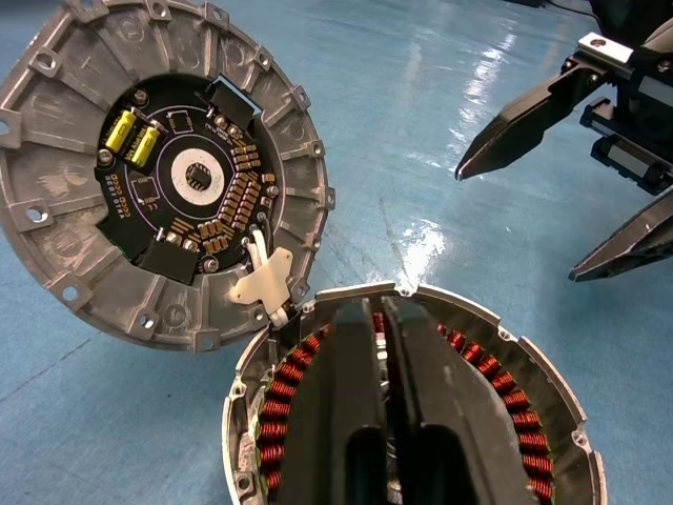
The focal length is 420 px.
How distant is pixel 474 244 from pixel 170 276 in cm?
15.7

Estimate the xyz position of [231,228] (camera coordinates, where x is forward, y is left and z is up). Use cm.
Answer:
(12.2, 3.0, 0.9)

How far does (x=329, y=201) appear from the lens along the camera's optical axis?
143 millimetres

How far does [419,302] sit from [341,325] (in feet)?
0.22

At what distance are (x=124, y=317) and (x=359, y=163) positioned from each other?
0.18m

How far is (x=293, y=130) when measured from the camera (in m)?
0.13

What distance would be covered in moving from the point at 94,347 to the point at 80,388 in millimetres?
15

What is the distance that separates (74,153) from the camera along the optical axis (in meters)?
0.09

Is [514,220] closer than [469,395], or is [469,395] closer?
[469,395]

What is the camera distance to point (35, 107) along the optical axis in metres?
0.08

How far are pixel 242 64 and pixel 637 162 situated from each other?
6.91 inches

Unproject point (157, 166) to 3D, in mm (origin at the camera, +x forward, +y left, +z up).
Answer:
(107, 46, 24)

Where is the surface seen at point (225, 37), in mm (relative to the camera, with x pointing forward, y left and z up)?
(115, 31, 62)

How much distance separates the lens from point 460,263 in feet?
0.67

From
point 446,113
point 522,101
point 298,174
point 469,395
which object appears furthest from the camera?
point 446,113

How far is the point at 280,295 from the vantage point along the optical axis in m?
0.13

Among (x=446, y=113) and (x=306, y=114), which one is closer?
(x=306, y=114)

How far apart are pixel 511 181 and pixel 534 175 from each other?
2.2 cm

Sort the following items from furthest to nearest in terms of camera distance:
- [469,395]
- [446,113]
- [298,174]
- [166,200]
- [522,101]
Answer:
[446,113]
[522,101]
[298,174]
[166,200]
[469,395]

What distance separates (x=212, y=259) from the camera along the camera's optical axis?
11.8 cm

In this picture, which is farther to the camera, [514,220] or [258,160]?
[514,220]

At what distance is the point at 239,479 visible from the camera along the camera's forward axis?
9.8 centimetres

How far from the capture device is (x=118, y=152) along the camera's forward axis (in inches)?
3.87
